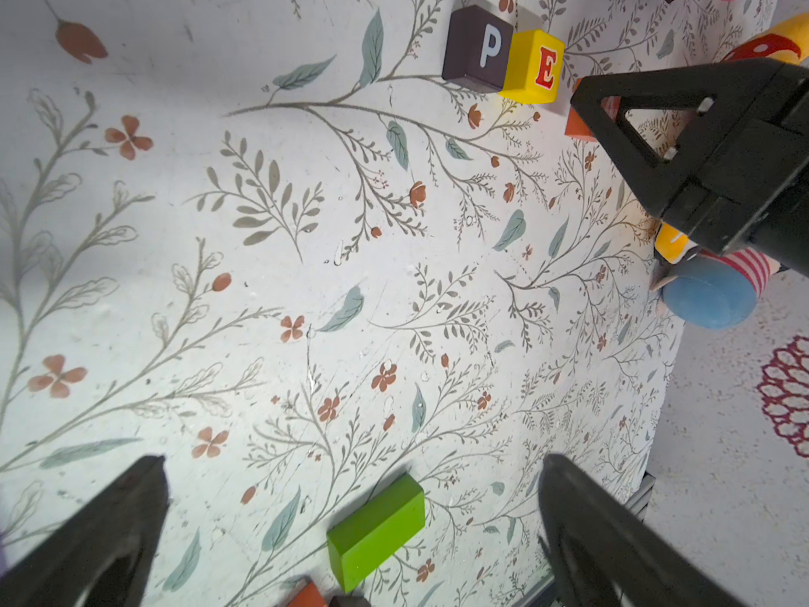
**Question:** Measure the width of the green block from the image. Measure in mm.
**Answer:** approx. 33mm

